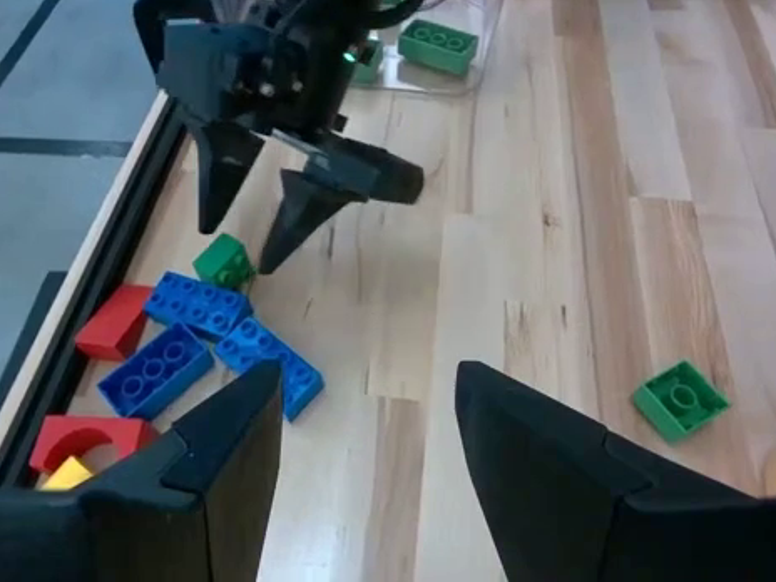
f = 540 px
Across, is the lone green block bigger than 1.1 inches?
Yes.
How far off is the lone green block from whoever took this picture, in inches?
Estimated at 11.8 inches.
